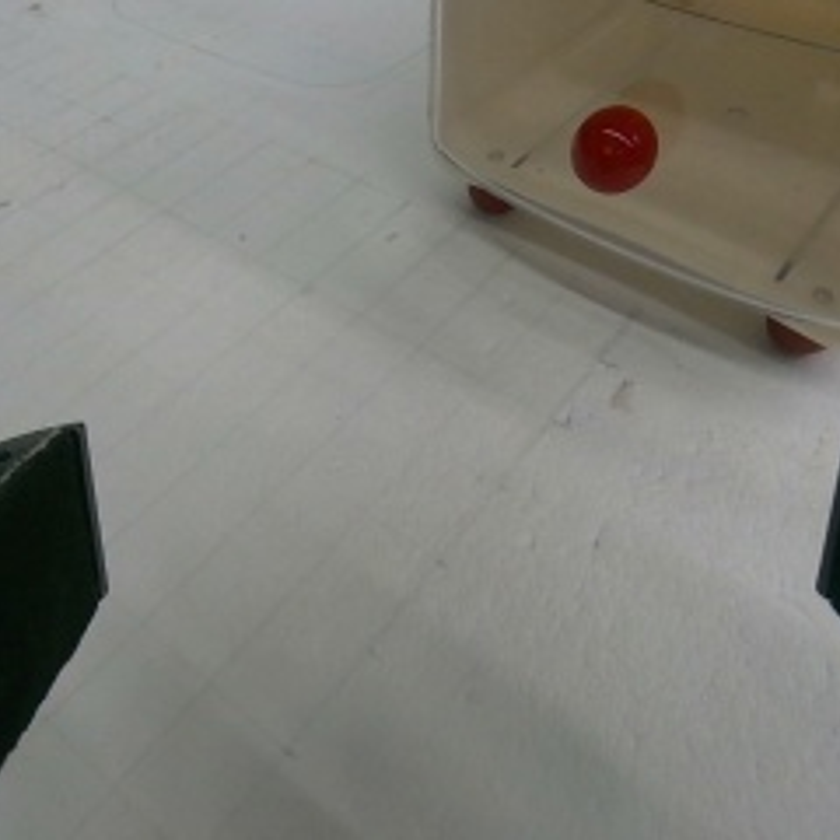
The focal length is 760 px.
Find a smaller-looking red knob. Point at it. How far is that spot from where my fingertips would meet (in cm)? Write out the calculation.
Where the fingertips would meet: pixel (436, 463), depth ≈ 11.2 cm
Smaller-looking red knob: pixel (610, 138), depth ≈ 15.1 cm
Forward = object depth - fingertip depth = 15.1 - 11.2 = 3.9 cm
Right of the fingertips ≈ 3.8 cm
Down from the fingertips ≈ -6.3 cm
Total distance = √(forward² + right² + down²) = √(3.9² + 3.8² + (-6.3)²) = 8.3 cm
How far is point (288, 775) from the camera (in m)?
0.133
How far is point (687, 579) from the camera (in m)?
0.154
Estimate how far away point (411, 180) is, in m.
0.240
